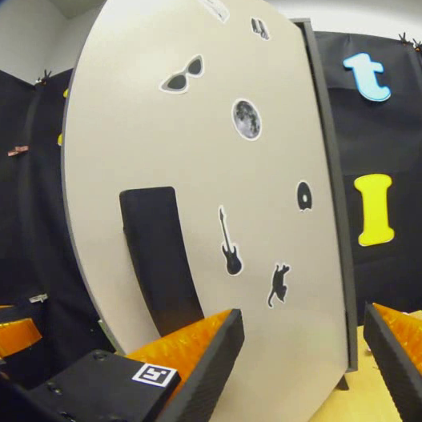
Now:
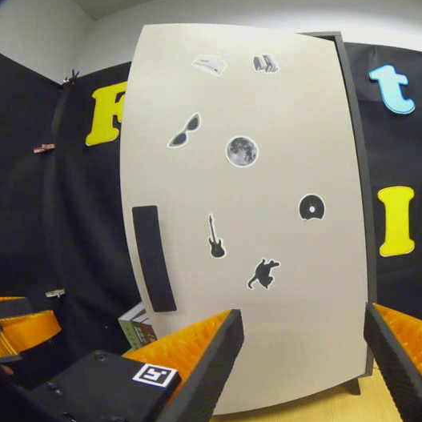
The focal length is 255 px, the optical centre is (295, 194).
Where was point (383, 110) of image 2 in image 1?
[357, 98]
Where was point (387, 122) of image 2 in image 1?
[362, 110]
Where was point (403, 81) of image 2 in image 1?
[378, 68]
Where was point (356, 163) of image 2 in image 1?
[326, 151]
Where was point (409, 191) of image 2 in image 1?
[387, 179]
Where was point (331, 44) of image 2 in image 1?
[300, 31]
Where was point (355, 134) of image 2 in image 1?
[325, 120]
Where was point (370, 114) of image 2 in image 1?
[343, 101]
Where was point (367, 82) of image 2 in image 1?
[341, 70]
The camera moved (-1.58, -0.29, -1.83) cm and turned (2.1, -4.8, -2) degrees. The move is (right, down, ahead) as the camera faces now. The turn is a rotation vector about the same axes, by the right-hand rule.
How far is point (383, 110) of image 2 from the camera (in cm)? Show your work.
Match in image 1: (357, 98)
Lens distortion: too large to triangulate
Depth by eye ≈ 86.7 cm
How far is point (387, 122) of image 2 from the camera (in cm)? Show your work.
Match in image 1: (362, 110)
Lens distortion: too large to triangulate
Depth by eye ≈ 87.2 cm
